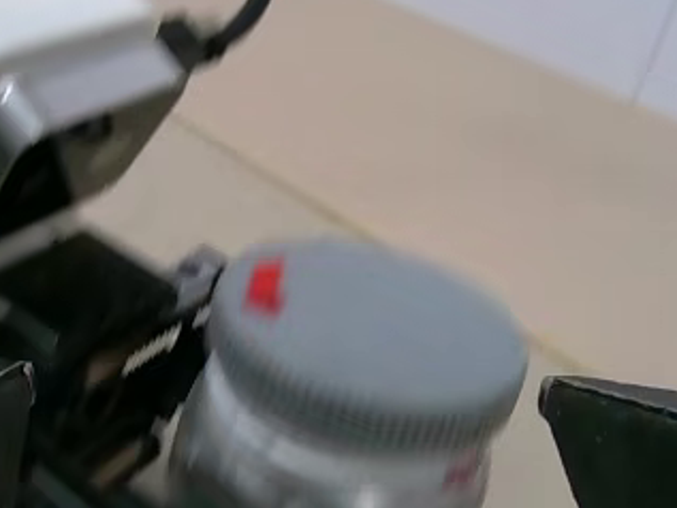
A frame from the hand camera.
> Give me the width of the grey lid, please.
about 49 mm
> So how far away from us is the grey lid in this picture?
about 133 mm
